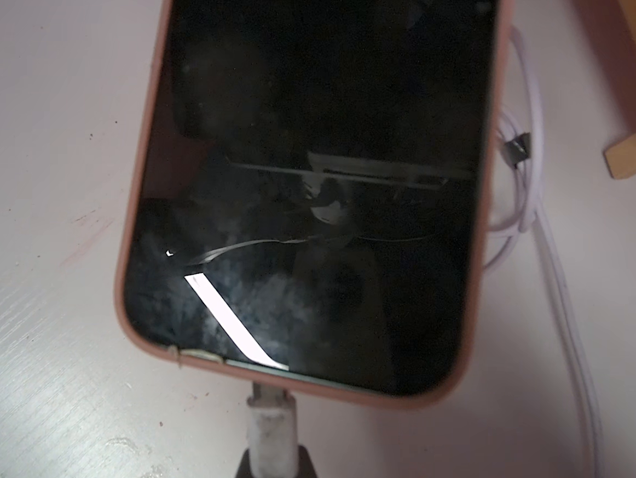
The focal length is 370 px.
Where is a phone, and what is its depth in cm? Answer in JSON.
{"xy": [304, 245], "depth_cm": 8.0}
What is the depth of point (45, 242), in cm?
19.6
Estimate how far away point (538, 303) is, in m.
0.212
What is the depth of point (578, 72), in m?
0.249
